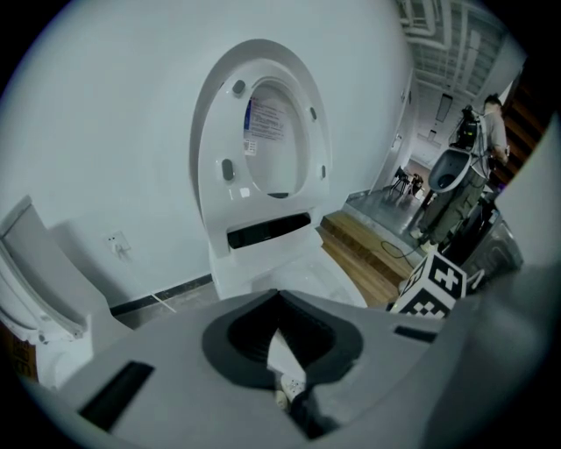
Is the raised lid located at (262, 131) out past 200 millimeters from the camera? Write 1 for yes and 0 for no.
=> 1
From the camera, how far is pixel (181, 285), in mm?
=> 548
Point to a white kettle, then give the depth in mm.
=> can't see any white kettle
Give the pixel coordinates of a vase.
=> no vase in this image
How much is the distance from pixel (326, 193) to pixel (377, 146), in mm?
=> 1313
